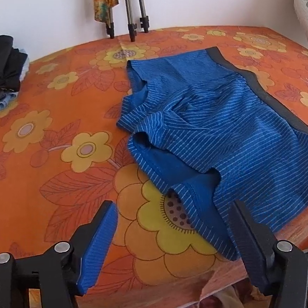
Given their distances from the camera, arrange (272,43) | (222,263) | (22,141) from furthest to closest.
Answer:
(272,43) > (22,141) > (222,263)

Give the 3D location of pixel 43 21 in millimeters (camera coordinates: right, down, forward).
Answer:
(-341, -386, 499)

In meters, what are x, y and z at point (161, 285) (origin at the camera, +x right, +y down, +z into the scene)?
(0.004, 0.111, 0.159)

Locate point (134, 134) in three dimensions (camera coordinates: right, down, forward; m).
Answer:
(-0.022, -0.021, 0.242)

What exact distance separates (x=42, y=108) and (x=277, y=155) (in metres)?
0.389

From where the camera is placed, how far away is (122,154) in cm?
26.4

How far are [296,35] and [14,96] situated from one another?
1.081m

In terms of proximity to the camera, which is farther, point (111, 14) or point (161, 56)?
point (111, 14)

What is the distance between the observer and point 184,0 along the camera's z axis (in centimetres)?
56.4

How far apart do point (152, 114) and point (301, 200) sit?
0.657 ft

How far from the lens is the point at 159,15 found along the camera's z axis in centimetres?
58.6

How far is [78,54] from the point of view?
1.737 ft

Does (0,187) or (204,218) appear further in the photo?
(0,187)

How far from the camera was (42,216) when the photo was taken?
0.701 feet

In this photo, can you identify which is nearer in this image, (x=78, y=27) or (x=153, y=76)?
(x=153, y=76)

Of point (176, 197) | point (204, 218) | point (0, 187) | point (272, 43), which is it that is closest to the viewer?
point (204, 218)

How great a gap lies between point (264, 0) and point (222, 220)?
0.832 meters

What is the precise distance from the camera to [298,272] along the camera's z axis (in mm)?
54

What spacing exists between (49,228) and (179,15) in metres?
0.689

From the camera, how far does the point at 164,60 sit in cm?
41.8

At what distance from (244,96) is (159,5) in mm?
466

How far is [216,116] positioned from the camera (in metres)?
0.281

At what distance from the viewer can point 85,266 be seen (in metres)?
0.071
